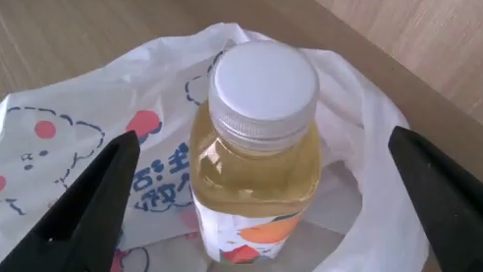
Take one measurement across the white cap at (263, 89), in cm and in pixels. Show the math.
True size: about 3.8 cm
Endpoints: (256, 151), (269, 41)
Size in the image = sqrt((269 - 256)^2 + (151 - 41)^2) = 111 px
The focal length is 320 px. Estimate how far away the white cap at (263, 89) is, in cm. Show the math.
Distance = focal length * true size / size in the image = 320 * 3.8 / 111 = 11.0 cm
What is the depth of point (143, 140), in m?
0.231
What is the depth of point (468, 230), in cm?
7.8
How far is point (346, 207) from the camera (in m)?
0.269
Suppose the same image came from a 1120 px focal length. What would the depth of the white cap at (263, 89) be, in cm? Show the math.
Distance = focal length * true size / size in the image = 1120 * 3.8 / 111 = 38.3 cm
